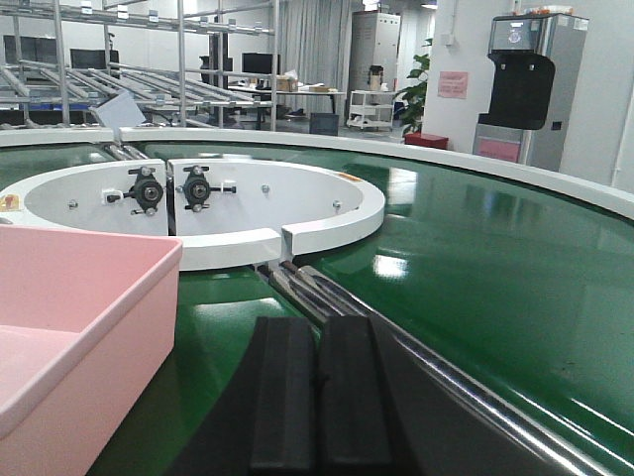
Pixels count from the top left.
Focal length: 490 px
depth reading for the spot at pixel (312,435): 80 mm.
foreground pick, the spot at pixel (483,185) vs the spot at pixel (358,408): The spot at pixel (358,408).
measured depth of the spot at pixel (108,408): 325 mm.
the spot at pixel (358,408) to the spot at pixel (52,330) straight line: 458 mm.
